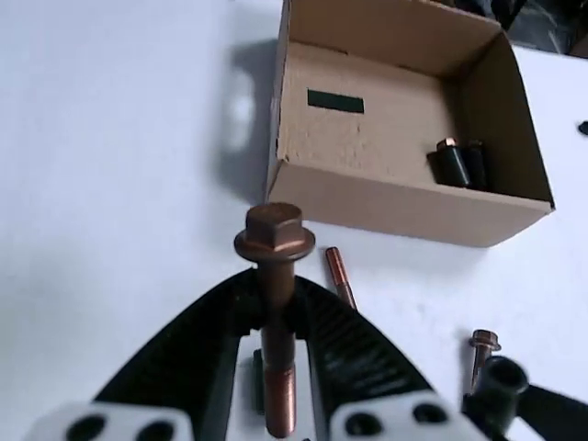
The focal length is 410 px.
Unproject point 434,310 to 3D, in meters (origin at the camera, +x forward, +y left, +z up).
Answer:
(0.290, -0.098, -0.063)

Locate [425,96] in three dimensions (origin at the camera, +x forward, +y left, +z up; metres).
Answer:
(0.386, -0.122, 0.115)

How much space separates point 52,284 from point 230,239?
10.6cm

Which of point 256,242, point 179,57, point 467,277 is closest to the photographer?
point 256,242

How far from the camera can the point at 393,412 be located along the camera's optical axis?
2.97 inches

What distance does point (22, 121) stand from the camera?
0.283m

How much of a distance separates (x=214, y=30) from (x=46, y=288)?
25.0 centimetres

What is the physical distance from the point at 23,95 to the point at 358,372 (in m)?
0.313

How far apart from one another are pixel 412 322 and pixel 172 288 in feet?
0.526

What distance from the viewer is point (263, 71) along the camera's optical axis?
1.166 feet

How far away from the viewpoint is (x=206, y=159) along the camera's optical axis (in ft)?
0.994

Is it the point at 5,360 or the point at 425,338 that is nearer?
the point at 5,360

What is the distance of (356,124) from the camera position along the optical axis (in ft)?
1.148

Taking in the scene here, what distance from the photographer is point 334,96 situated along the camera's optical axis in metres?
0.357

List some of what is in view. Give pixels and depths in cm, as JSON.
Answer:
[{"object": "copper bolt", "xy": [274, 241], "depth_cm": 10.5}, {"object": "box", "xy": [404, 203], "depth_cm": 27.0}]

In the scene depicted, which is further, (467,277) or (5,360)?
(467,277)

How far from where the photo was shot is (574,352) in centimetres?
30.1

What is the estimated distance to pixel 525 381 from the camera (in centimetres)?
16.9
